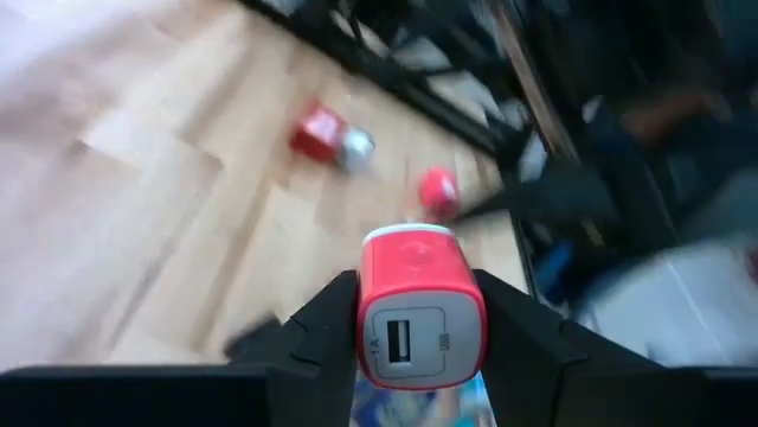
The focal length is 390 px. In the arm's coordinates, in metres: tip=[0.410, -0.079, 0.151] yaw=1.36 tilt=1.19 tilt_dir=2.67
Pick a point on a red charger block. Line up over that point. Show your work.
Red charger block: at (419, 305)
Where the gripper would land: (417, 284)
Error right in the picture: about -0.013 m
Error up in the picture: about -0.020 m
Picture right, in the arm's axes = (cos(yaw), sin(yaw)) = (cos(1.36), sin(1.36)) = (0.209, 0.978)
Picture up, in the arm's axes = (-sin(yaw), cos(yaw)) = (-0.978, 0.209)
Move = error right * picture right + error up * picture up = -0.013 * (0.209, 0.978) + (-0.020) * (-0.978, 0.209) = (0.017, -0.017) m
New position = tip + move = (0.410, -0.079) + (0.017, -0.017) = (0.427, -0.096) m
Distance to move = sqrt(0.017^2 + (-0.017)^2) = 0.024 m
Already lined up (within 0.02 m)? 0.024 >= 0.02, so no
